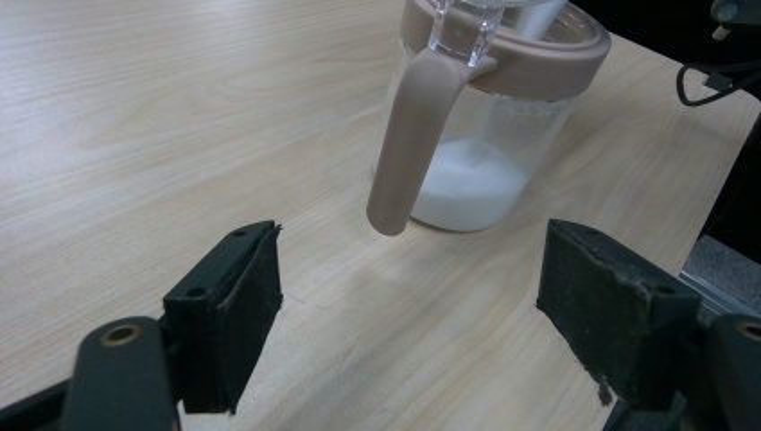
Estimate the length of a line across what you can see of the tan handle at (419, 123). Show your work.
Physical size ~ 6.4 cm
Edge pixels: (368, 215), (455, 60)
Apparent size = sqrt((455 - 368)**2 + (215 - 60)**2) = 178 px
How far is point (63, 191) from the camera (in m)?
0.17
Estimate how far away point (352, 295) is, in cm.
15.9
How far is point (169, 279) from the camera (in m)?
0.15
